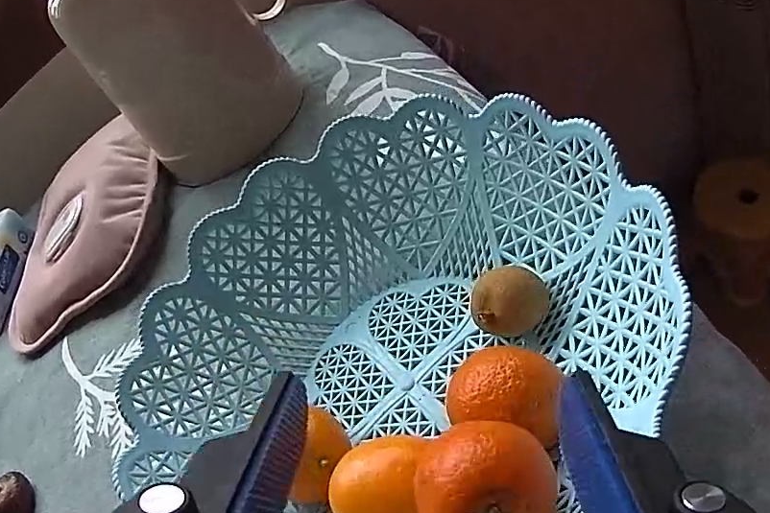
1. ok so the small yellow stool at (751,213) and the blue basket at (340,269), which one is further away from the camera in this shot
The small yellow stool is further.
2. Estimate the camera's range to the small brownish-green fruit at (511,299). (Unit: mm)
It's roughly 207 mm from the lens.
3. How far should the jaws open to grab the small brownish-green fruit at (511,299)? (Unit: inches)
Somewhere near 1.1 in.
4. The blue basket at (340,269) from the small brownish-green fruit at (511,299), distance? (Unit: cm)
Close to 9.4 cm.
